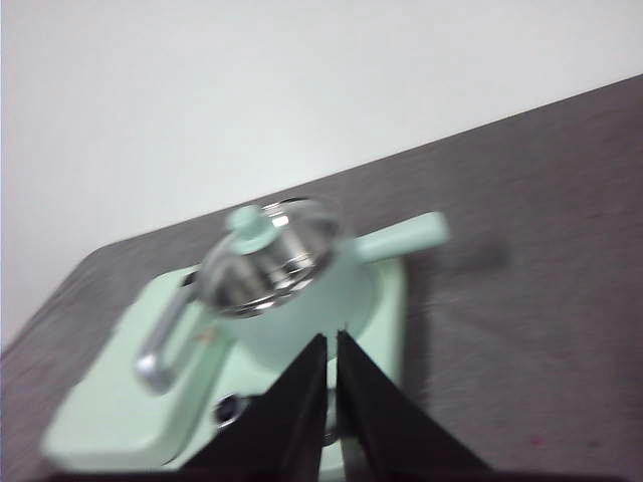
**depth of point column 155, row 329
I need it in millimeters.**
439 mm

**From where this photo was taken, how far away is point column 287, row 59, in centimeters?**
73.4 cm

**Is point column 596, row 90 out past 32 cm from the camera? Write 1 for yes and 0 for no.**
1

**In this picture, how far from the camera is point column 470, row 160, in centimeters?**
67.0 cm

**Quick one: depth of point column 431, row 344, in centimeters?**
44.4 cm

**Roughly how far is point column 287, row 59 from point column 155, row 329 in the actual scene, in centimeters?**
49.0 cm

